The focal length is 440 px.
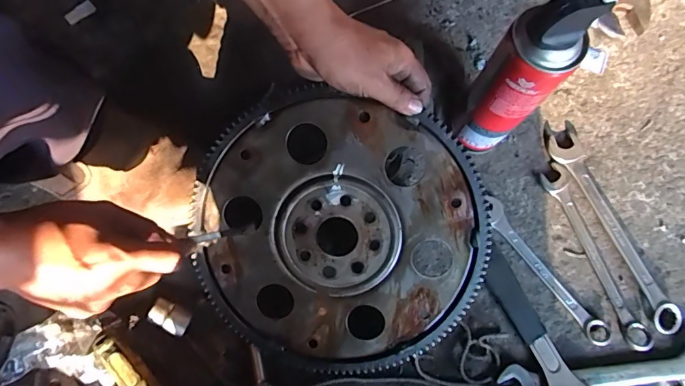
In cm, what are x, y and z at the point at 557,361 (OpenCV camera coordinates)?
(23.0, 18.1, 46.8)

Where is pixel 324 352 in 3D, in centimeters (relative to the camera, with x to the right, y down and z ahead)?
(-2.0, 17.0, 46.5)

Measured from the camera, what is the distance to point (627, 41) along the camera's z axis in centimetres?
57.7

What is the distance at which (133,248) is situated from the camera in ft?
1.06

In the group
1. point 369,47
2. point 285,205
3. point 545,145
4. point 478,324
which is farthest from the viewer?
point 545,145

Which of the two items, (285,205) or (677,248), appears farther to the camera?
(677,248)

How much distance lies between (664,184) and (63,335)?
698mm

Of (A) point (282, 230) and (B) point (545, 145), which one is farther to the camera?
(B) point (545, 145)

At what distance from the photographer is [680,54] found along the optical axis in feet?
1.89

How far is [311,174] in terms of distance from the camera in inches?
16.98

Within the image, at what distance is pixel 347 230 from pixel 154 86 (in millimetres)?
296

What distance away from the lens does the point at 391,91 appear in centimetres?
37.4

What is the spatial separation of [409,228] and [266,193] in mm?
148

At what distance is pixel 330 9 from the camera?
1.105 feet

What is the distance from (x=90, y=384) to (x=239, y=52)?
0.41 metres

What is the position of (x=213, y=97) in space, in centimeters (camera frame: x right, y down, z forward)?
(-16.3, -12.0, 55.1)

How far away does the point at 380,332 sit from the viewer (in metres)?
0.46

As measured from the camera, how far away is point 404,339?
0.46m

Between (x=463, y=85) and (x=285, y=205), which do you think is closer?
(x=285, y=205)

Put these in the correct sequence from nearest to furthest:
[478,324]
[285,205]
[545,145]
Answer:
1. [285,205]
2. [478,324]
3. [545,145]

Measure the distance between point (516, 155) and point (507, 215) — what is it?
8.0 centimetres

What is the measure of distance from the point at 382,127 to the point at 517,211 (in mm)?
217

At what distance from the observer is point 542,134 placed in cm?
54.6
